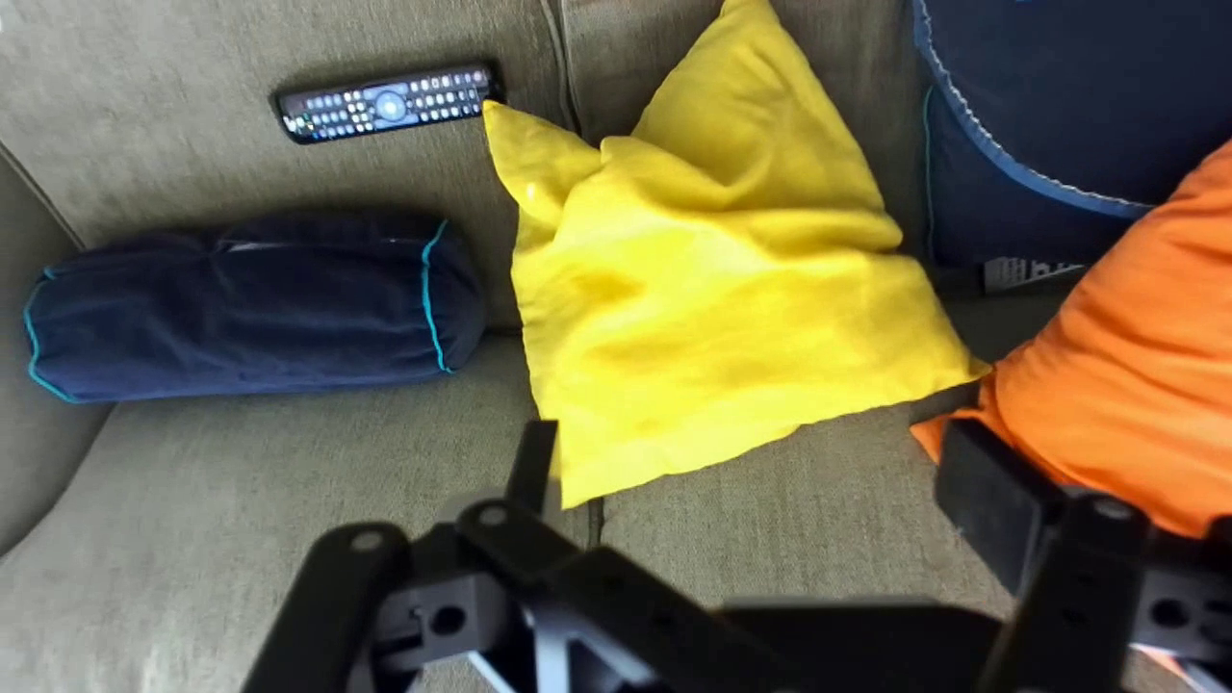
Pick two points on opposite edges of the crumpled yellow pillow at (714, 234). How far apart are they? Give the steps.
Physical size: about 32.7 cm
Edges: (516, 297), (876, 183)
Apparent size = sqrt((876 - 516)^2 + (297 - 183)^2) = 378 px
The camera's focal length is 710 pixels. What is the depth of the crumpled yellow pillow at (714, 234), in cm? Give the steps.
Depth = focal length * physical size / apparent size = 710 * 32.7 / 378 = 61.4 cm
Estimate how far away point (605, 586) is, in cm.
9.1
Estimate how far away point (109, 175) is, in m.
0.724
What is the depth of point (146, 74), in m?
0.657
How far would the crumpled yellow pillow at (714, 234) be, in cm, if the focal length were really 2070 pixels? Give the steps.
Depth = focal length * physical size / apparent size = 2070 * 32.7 / 378 = 179.1 cm
